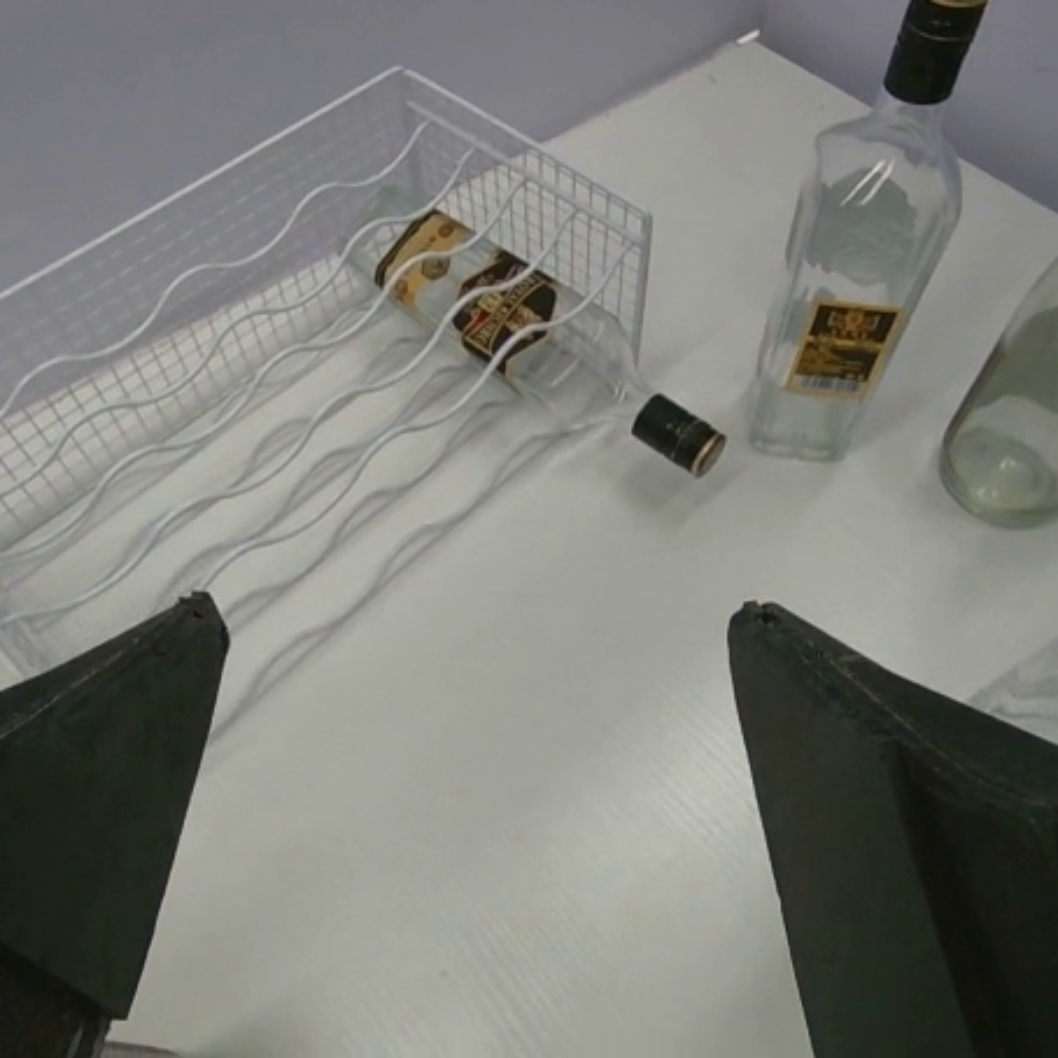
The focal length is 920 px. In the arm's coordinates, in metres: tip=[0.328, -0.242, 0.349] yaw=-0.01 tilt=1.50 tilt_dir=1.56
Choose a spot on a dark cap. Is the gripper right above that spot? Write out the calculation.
Dark cap: at (679, 434)
Where the gripper would land: (512, 971)
Offset right in the picture ≈ 0.092 m
Offset up in the picture ≈ 0.261 m
Picture right, in the arm's axes = (cos(yaw), sin(yaw)) = (cos(-0.01), sin(-0.01)) = (1.000, -0.010)
Picture up, in the arm's axes = (-sin(yaw), cos(yaw)) = (0.010, 1.000)
Move = offset right × picture right + offset up × picture up = 0.092 × (1.000, -0.010) + 0.261 × (0.010, 1.000) = (0.095, 0.260) m
Target = tip + move = (0.328, -0.242) + (0.095, 0.260) = (0.423, 0.018) m
Distance to move = √(0.095² + 0.260²) = 0.277 m
Lined up (within 0.02 m)? 0.277 ≥ 0.02, so no
